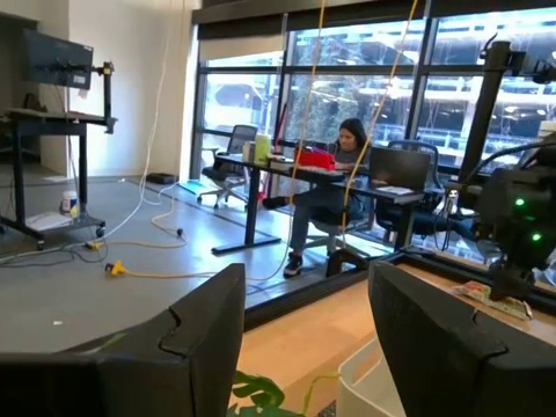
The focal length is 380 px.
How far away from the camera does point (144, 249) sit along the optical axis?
2.92m

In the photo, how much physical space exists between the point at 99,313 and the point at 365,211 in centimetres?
183.2

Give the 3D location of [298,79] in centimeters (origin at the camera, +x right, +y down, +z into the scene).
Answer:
(21.2, -137.9, 402.1)

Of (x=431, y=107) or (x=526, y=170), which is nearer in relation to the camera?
(x=526, y=170)

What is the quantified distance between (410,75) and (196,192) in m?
2.82

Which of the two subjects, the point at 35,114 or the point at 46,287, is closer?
the point at 46,287

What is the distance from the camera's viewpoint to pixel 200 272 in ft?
8.64

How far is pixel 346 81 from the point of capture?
371.2 cm

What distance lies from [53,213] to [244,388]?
329.6 centimetres

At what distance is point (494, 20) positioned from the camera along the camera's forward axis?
9.845ft

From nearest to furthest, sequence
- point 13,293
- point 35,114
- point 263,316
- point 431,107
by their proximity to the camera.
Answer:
point 263,316, point 13,293, point 35,114, point 431,107

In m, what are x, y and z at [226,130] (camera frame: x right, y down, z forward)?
(-0.664, -0.999, 4.792)

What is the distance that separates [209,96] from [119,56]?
1157mm

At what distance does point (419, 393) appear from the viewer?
7.7 centimetres

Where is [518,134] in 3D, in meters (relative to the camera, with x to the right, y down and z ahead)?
(1.913, -0.586, 3.029)

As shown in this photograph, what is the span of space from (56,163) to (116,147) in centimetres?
78.7

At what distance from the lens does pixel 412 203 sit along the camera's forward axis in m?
2.14

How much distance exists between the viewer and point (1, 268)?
2293 mm

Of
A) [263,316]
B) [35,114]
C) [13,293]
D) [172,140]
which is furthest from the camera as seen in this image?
[172,140]

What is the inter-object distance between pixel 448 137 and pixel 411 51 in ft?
2.75

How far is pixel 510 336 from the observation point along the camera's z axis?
0.06 meters

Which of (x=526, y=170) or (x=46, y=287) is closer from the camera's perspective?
(x=526, y=170)

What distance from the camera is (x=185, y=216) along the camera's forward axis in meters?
3.90
